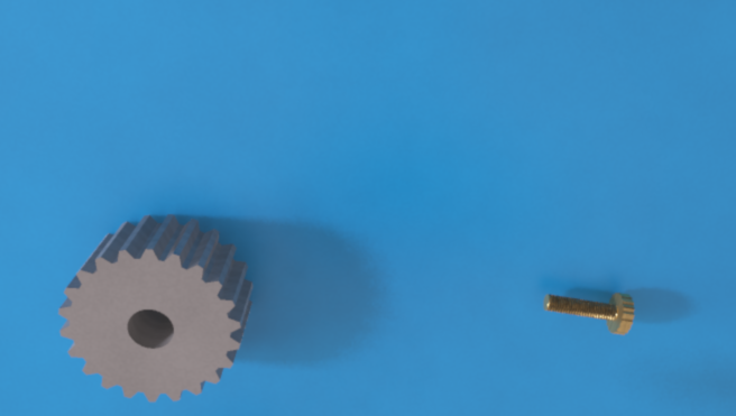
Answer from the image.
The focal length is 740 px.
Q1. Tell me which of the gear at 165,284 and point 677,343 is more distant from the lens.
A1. point 677,343

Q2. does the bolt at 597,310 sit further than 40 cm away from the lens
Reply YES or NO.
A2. NO

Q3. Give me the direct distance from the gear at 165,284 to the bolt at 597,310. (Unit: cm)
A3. 9.5 cm

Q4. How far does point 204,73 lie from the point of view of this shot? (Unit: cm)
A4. 15.3 cm

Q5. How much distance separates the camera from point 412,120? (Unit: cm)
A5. 15.6 cm

